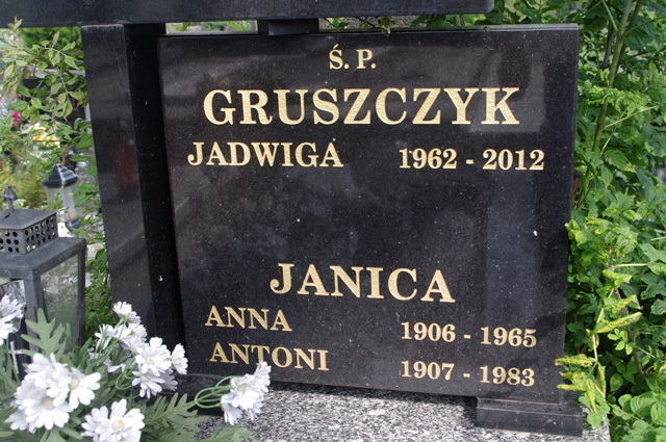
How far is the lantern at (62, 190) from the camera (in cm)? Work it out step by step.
Opposite edges: (45, 178), (79, 225)
Real span ≈ 19.5 cm
Span in pixels = √((79 − 45)² + (225 − 178)²) = 58 px
Focal length ≈ 780 px
Depth = focal length × real span ÷ span in pixels = 780 × 19.5 ÷ 58 = 262.2 cm
